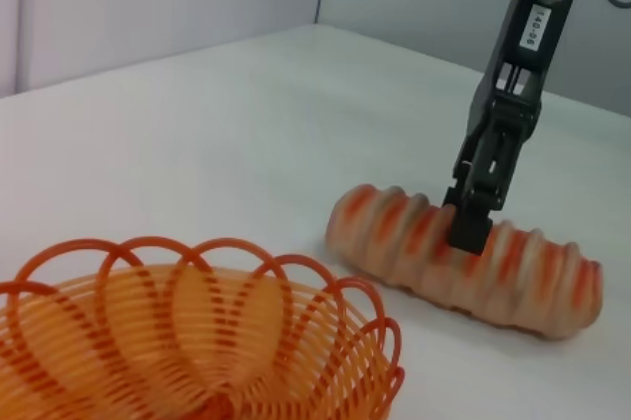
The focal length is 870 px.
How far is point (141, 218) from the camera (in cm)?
44.7
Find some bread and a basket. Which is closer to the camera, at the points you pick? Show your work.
Bread: at (532, 284), depth ≈ 40.2 cm
Basket: at (190, 370), depth ≈ 32.3 cm
Depths: 32.3 < 40.2
Answer: basket
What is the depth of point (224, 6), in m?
0.748
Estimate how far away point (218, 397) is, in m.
0.312
